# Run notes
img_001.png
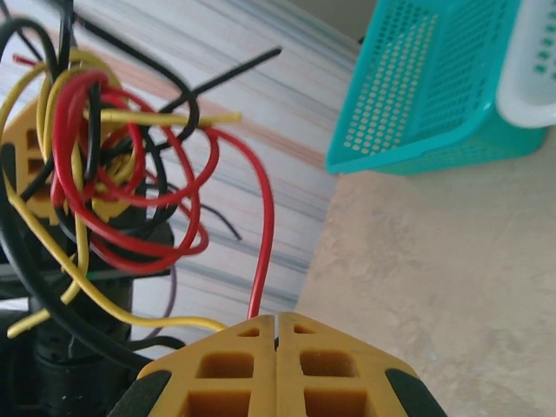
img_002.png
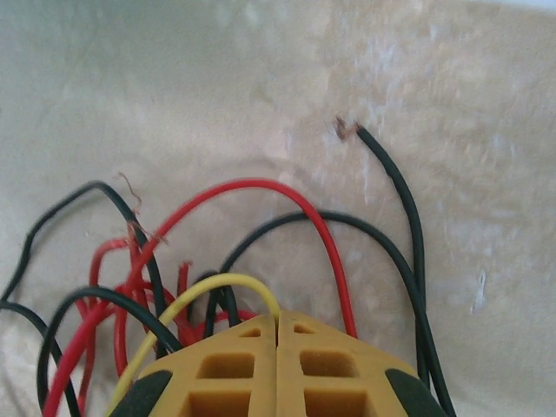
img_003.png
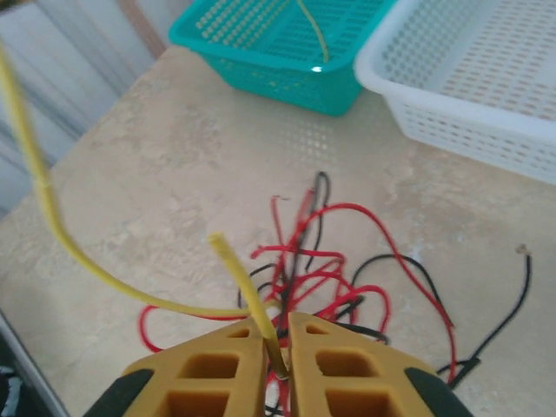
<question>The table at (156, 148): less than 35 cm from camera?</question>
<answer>No</answer>
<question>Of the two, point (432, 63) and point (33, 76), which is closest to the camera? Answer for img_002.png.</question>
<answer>Point (432, 63)</answer>
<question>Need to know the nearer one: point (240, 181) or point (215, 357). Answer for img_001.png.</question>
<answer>Point (215, 357)</answer>
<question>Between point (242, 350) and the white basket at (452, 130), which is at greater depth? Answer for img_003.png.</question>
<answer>The white basket at (452, 130)</answer>
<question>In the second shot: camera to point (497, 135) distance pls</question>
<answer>10.1 cm</answer>
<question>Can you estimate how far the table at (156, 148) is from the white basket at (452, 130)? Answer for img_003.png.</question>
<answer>37.9 cm</answer>
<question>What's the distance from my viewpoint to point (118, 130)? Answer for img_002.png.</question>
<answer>14.6 cm</answer>
